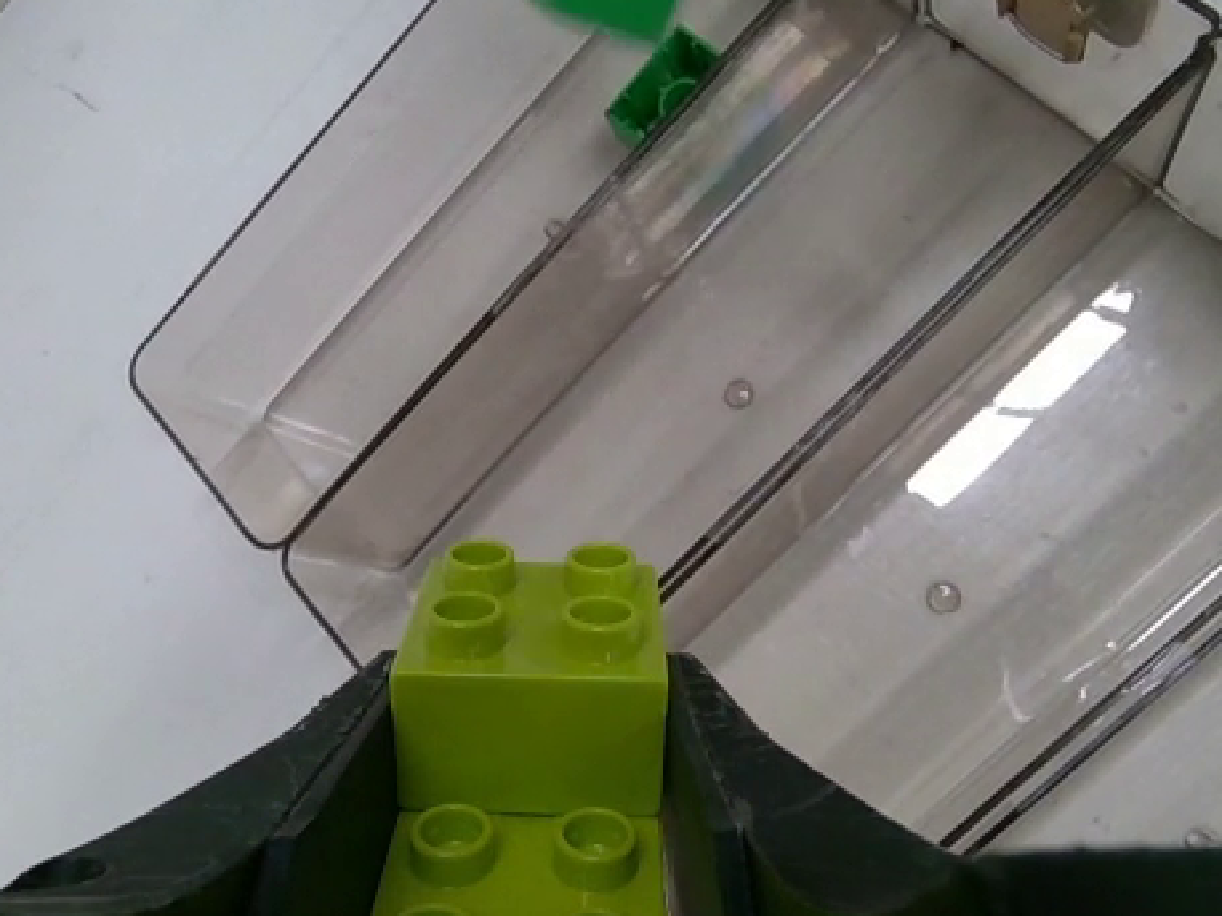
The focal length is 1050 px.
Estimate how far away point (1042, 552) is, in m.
0.26
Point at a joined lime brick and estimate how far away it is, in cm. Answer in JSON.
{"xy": [528, 677], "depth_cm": 11.4}
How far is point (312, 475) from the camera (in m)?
0.33
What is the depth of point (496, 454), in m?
0.31
